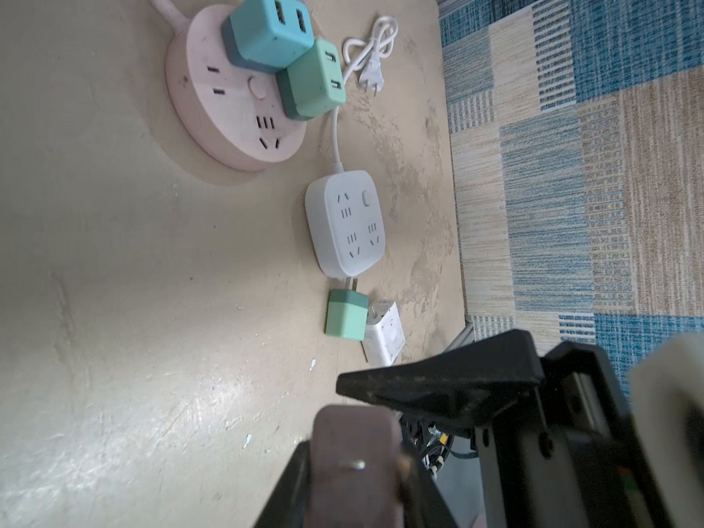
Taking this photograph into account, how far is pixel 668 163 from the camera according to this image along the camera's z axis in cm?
51.1

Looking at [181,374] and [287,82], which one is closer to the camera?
[181,374]

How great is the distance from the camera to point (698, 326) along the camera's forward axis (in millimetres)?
515

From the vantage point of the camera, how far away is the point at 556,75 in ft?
1.932

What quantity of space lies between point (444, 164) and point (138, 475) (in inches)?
25.85

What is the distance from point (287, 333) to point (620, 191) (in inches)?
26.33

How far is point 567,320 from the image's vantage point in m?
0.631

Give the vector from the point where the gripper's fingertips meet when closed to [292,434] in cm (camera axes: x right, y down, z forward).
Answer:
(-5.3, 9.2, 17.1)

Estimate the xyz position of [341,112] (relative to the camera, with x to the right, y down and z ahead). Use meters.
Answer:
(-0.013, -0.167, 0.344)

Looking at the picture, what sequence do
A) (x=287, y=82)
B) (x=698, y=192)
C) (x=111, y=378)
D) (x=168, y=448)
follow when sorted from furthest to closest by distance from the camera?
(x=698, y=192) > (x=287, y=82) > (x=168, y=448) > (x=111, y=378)

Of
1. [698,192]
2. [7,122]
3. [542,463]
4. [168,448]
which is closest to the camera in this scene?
[542,463]

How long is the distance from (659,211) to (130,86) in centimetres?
77.6

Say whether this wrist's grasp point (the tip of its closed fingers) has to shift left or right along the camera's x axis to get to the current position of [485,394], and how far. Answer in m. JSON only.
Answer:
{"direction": "right", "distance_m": 0.054}

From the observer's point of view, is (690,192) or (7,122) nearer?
(7,122)

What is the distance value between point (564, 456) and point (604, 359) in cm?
4.0

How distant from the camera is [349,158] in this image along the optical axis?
35.4cm

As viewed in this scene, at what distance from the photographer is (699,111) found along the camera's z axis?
0.483m

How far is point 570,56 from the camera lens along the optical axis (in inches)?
22.58

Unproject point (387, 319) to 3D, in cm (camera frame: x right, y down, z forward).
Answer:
(4.1, 5.9, 34.6)

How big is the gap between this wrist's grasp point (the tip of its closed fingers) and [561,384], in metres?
0.085

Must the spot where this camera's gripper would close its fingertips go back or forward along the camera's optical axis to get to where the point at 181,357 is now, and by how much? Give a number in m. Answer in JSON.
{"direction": "forward", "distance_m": 0.099}

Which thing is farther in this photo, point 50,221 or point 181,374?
point 181,374

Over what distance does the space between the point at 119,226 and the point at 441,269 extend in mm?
526

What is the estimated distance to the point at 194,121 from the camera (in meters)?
0.191

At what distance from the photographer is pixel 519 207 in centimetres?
65.8

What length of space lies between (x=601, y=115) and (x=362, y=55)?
20.05 inches

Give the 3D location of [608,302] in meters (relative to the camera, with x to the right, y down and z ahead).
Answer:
(0.515, 0.070, 0.585)
